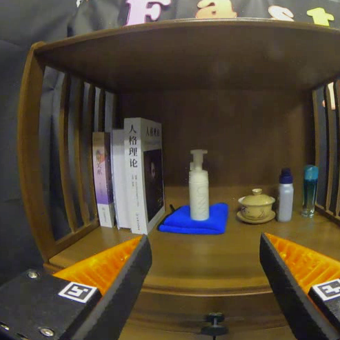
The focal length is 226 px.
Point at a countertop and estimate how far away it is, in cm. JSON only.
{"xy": [203, 262], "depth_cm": 31.6}
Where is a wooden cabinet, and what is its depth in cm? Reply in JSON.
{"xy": [210, 58], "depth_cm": 34.5}
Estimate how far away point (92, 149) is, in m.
0.435
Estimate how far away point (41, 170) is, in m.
0.773
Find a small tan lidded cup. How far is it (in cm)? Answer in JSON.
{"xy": [257, 207], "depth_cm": 45.5}
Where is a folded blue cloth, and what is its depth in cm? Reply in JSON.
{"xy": [183, 222], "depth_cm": 44.3}
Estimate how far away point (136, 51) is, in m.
0.297
